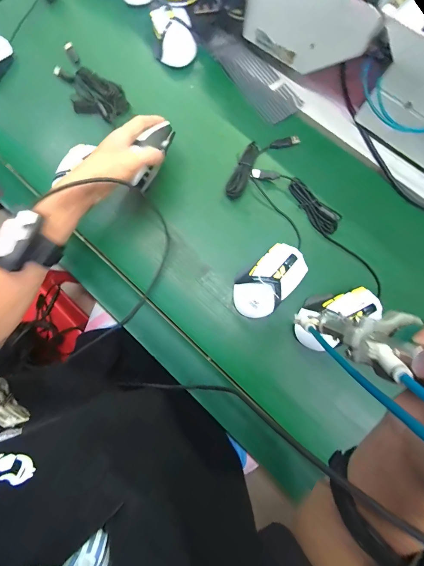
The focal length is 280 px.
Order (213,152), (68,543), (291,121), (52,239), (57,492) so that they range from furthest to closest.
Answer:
(213,152) → (291,121) → (52,239) → (57,492) → (68,543)

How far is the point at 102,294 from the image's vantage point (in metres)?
0.422

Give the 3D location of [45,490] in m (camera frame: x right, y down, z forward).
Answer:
(-0.124, 0.153, 0.210)

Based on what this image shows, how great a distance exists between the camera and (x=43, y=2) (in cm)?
50.3

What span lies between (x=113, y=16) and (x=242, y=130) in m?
0.341

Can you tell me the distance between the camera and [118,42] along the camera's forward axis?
494mm

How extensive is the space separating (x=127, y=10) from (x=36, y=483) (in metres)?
0.745

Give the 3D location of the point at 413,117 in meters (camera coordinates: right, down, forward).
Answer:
(0.286, -0.238, 0.399)

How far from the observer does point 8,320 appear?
333mm

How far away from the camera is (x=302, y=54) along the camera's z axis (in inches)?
17.04

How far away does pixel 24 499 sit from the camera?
0.196 meters

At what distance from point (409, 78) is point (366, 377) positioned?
0.420 meters

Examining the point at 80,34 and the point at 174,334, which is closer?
the point at 174,334

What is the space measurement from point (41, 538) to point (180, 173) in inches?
21.22

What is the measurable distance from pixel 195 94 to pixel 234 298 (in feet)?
1.318

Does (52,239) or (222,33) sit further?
(222,33)

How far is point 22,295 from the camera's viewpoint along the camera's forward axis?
0.338m

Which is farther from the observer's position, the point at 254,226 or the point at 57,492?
the point at 254,226

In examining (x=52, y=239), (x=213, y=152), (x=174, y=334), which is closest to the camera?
(x=52, y=239)

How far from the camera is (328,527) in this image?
0.870 feet

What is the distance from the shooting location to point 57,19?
0.501 meters

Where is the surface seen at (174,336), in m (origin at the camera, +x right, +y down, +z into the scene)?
(-0.057, 0.077, 0.413)

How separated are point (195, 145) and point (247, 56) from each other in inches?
7.05
